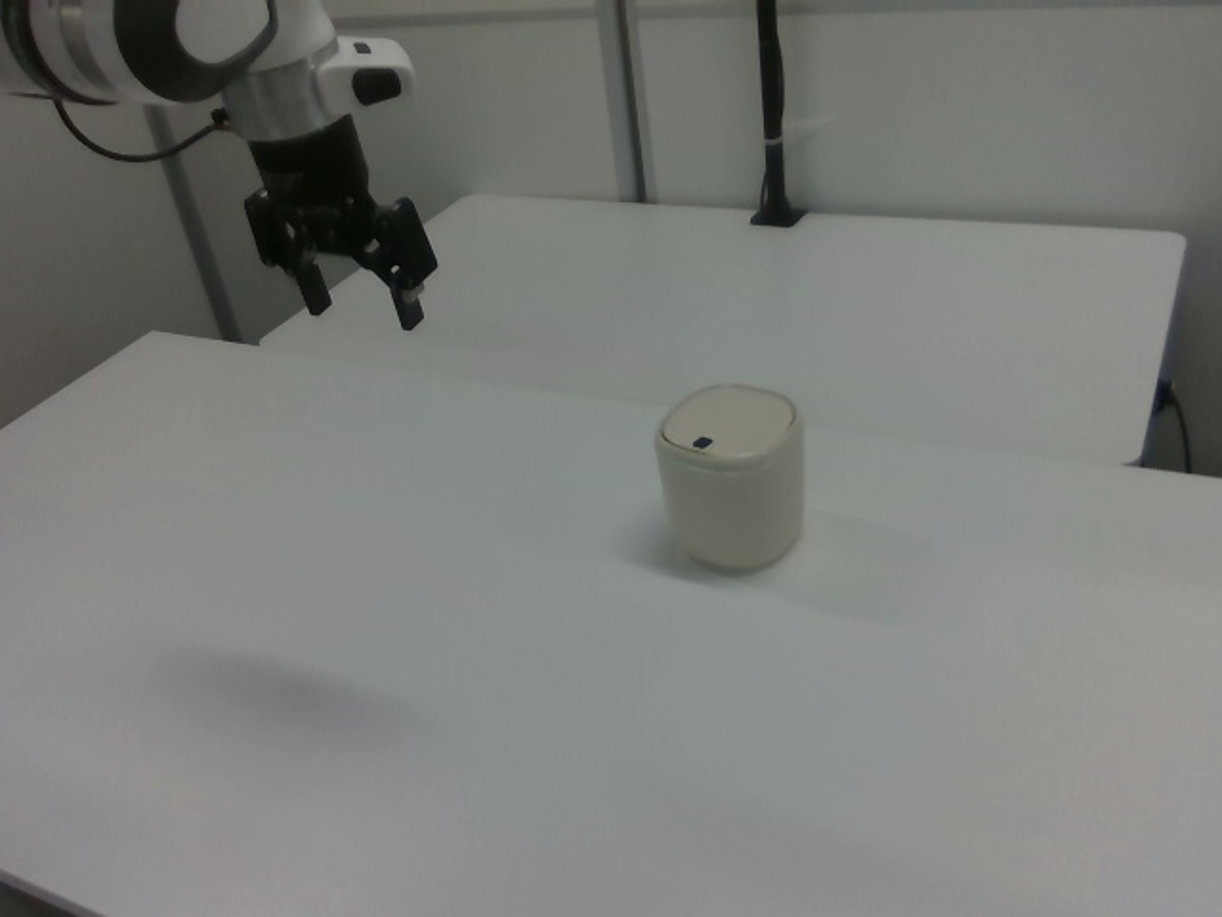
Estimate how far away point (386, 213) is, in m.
0.825
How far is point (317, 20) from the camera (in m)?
0.764
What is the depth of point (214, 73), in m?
0.686
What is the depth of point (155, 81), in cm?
66.8
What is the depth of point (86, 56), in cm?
66.7
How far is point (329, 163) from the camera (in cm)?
80.7
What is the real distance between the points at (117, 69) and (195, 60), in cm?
4.4
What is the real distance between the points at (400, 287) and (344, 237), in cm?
5.3
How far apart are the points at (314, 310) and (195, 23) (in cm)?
29.6
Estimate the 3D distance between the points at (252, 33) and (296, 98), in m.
0.071
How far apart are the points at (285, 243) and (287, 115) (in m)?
0.166
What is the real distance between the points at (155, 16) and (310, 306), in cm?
30.6
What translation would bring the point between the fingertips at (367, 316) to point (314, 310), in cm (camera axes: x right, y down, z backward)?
-4.4, -0.5, -0.7
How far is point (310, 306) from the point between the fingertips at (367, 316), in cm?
4.8
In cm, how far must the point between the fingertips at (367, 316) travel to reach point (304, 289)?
5.3
